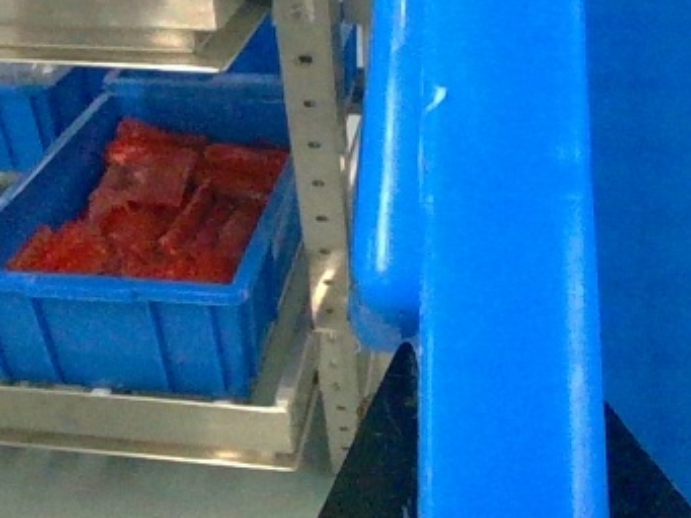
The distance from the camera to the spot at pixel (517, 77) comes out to 71 mm.
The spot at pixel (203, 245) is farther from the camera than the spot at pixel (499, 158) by 1092 mm.
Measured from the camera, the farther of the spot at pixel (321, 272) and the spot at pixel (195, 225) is the spot at pixel (195, 225).
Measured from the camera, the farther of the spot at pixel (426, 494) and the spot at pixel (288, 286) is the spot at pixel (288, 286).
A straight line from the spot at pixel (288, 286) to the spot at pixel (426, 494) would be 985 mm long.
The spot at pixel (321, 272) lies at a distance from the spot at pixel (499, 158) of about 763 mm.
